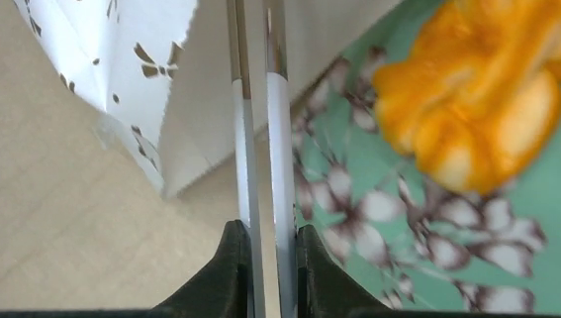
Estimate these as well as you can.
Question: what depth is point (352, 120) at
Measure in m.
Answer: Roughly 0.202 m from the viewpoint.

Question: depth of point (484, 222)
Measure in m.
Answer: Roughly 0.190 m from the viewpoint.

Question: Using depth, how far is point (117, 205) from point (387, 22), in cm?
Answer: About 16.3 cm apart.

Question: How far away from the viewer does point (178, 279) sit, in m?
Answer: About 0.219 m.

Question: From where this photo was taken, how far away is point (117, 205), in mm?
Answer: Looks like 225 mm.

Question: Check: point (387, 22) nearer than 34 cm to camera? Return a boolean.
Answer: True

